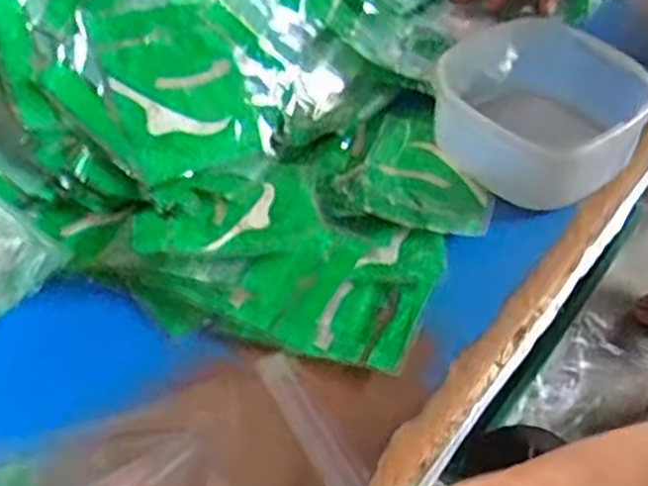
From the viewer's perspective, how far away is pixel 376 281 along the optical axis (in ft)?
1.834

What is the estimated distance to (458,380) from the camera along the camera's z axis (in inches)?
20.19

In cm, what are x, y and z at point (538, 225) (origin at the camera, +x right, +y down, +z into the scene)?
(16.8, -1.4, 59.2)

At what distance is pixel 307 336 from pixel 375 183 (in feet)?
0.493

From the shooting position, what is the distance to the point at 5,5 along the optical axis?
2.041 feet

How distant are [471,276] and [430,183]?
10.1 centimetres

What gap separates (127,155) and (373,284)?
218 mm

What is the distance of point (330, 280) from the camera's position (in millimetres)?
560

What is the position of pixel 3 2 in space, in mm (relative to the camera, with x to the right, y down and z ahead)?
(-232, -176, 622)

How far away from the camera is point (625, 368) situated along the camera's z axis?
4.412 feet

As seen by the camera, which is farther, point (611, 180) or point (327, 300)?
point (611, 180)

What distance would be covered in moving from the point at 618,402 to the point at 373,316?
3.080 feet

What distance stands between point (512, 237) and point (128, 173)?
0.299 m

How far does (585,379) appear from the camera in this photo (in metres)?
1.336

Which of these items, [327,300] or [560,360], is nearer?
[327,300]

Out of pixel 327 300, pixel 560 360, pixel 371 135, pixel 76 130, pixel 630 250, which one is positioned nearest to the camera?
pixel 327 300

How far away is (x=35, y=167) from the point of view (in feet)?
2.031

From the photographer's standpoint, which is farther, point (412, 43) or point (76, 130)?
point (412, 43)

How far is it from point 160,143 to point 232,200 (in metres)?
0.074

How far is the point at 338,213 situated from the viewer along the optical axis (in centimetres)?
59.5

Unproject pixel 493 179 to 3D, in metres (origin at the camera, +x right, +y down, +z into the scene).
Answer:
(0.136, -0.051, 0.612)

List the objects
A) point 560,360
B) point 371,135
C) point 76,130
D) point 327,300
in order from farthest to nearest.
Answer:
point 560,360 → point 371,135 → point 76,130 → point 327,300

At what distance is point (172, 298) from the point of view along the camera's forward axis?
1.832ft
